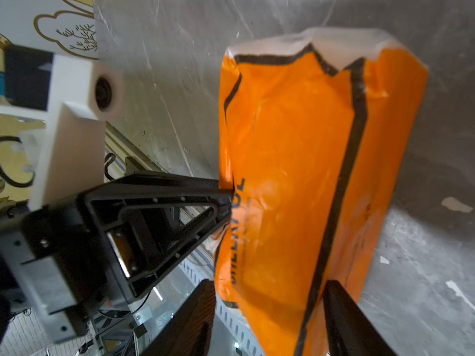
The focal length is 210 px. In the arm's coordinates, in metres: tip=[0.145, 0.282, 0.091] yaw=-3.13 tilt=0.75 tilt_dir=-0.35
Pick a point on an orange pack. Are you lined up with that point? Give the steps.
Orange pack: at (321, 92)
Spot straight below the gripper: (266, 290)
Gap right in the picture: about 0.016 m
Gap up in the picture: about 0.080 m
Picture right, in the arm's axes = (cos(yaw), sin(yaw)) = (cos(-3.13), sin(-3.13)) = (-1.000, -0.012)
Picture up, in the arm's axes = (-sin(yaw), cos(yaw)) = (0.012, -1.000)
Move = gap right * picture right + gap up * picture up = 0.016 * (-1.000, -0.012) + 0.080 * (0.012, -1.000) = (-0.015, -0.080) m
Target = tip + move = (0.145, 0.282) + (-0.015, -0.080) = (0.130, 0.202) m
Length of the move = sqrt((-0.015)^2 + (-0.080)^2) = 0.081 m
Lined up (within 0.02 m)? 0.081 >= 0.02, so no
